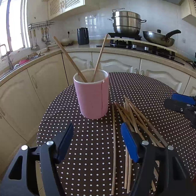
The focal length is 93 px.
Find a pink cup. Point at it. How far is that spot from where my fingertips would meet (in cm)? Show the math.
Where the fingertips would meet: at (96, 125), depth ~ 13.1 cm
Pink cup: at (92, 96), depth ~ 19.6 cm
Forward = object depth - fingertip depth = 19.6 - 13.1 = 6.5 cm
Right of the fingertips ~ -0.8 cm
Down from the fingertips ~ -4.4 cm
Total distance = sqrt(forward**2 + right**2 + down**2) = sqrt(6.5**2 + (-0.8)**2 + (-4.4)**2) = 7.9 cm
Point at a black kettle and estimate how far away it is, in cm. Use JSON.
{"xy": [83, 36], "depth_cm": 88.6}
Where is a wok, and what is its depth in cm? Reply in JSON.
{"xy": [159, 37], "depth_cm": 45.9}
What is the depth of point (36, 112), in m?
0.813
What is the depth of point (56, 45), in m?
1.108
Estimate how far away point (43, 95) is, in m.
0.847
